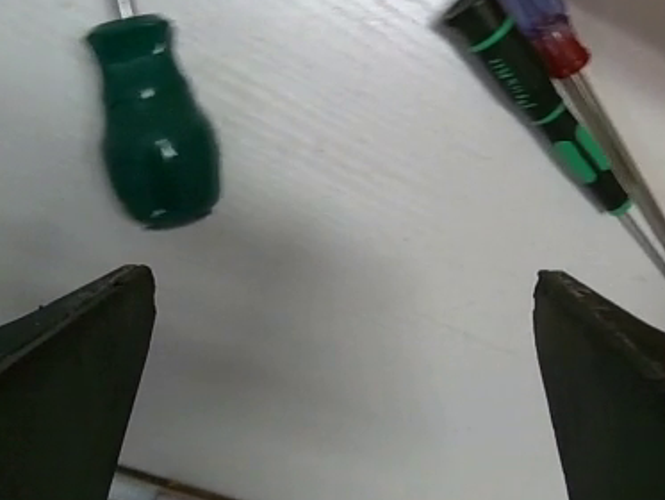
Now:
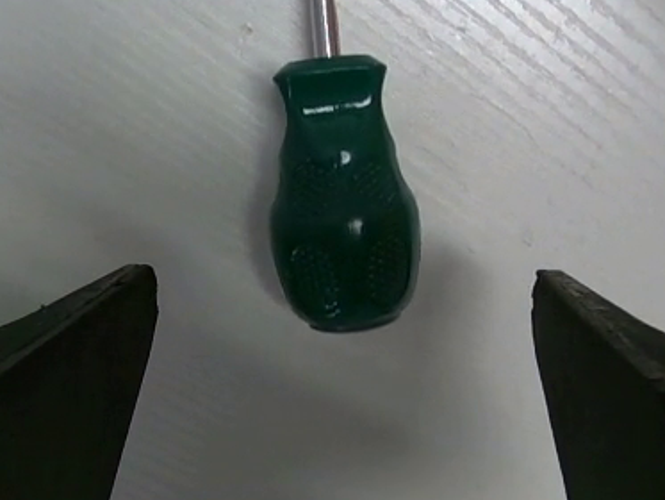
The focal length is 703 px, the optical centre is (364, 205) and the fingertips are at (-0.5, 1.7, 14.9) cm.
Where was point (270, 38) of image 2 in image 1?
[83, 9]
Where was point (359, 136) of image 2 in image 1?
[157, 77]
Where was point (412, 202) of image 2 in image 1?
[208, 124]
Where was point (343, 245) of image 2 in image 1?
[157, 162]
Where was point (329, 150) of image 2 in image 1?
[136, 90]
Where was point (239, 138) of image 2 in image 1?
[74, 91]
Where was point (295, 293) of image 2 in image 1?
[128, 204]
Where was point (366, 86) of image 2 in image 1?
[157, 38]
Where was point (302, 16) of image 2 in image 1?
out of view
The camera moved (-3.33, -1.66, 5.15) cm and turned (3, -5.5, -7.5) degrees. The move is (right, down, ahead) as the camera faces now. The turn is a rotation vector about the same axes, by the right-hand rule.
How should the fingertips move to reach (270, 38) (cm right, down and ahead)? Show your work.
In image 1: (83, 9)
Lens distortion: small
Corrected for the turn = (83, 9) rotated by (-3, 5.5, 7.5) degrees = (186, 24)
Parallax in x = 186 − 270 = -84 px
Pixels from centre = 186 − 364 = -178 px
Depth = (focal length × move right − pixels from centre × move ahead) ÷ parallax = (703 × (-3.33) − (-178) × 5.15) ÷ (-84) = (-2340.99 − (-916.7)) ÷ (-84) = -1424.29 ÷ (-84) = 17.0 cm
Right of the camera = (x − centre x) × depth ÷ focal length = (270 − 364) × 17.0 ÷ 703 = -2.3 cm
Down from the camera = (y − centre y) × depth ÷ focal length = (38 − 205) × 17.0 ÷ 703 = -4.0 cm
Offset = (right, down, depth) − fingertips = (-2.3, -4.0, 17.0) − (-0.5, 1.7, 14.9) = (-1.8, -5.7, 2.1) cm
Between the fingers? no
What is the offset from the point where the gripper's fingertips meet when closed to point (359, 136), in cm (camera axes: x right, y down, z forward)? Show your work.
In image 1: (157, 77)
Lens distortion: small
Corrected for the turn = (157, 77) rotated by (-3, 5.5, 7.5) degrees = (245, 96)
Parallax in x = 245 − 359 = -114 px
Pixels from centre = 245 − 364 = -119 px
Depth = (focal length × move right − pixels from centre × move ahead) ÷ parallax = (703 × (-3.33) − (-119) × 5.15) ÷ (-114) = (-2340.99 − (-612.85)) ÷ (-114) = -1728.14 ÷ (-114) = 15.2 cm
Right of the camera = (x − centre x) × depth ÷ focal length = (359 − 364) × 15.2 ÷ 703 = -0.1 cm
Down from the camera = (y − centre y) × depth ÷ focal length = (136 − 205) × 15.2 ÷ 703 = -1.5 cm
Offset = (right, down, depth) − fingertips = (-0.1, -1.5, 15.2) − (-0.5, 1.7, 14.9) = (0.4, -3.2, 0.3) cm
Between the fingers? no
